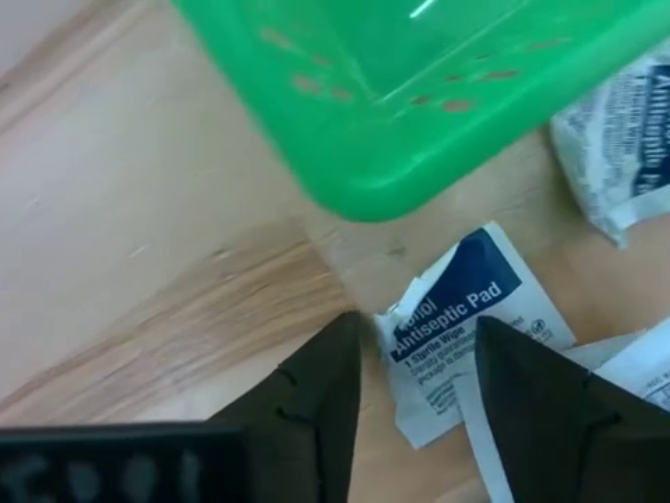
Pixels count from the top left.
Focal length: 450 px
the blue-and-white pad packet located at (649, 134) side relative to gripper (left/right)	right
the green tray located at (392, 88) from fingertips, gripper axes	left by 0.8 cm, up by 5.6 cm, forward by 1.0 cm
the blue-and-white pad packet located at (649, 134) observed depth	9.9 cm
